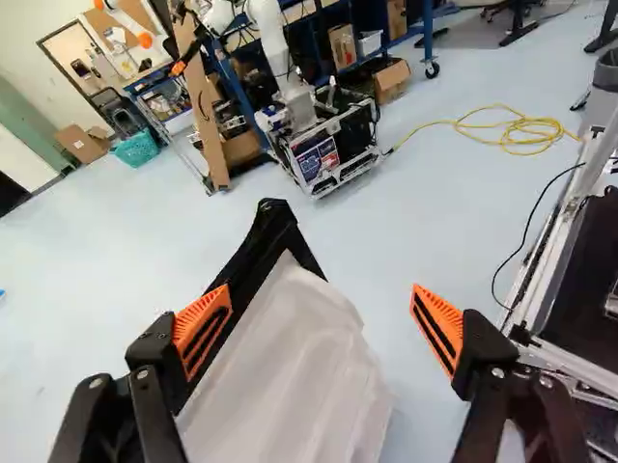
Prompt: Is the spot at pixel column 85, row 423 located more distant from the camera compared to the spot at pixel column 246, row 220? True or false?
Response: False.

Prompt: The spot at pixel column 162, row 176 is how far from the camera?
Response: 2764 millimetres.

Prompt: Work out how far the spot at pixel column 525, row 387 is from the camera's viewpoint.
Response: 100 millimetres.

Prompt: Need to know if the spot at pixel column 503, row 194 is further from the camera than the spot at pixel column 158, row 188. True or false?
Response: False.

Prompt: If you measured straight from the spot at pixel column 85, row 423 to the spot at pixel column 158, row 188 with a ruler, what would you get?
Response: 3064 millimetres.

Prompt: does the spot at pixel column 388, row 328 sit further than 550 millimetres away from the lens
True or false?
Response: True.

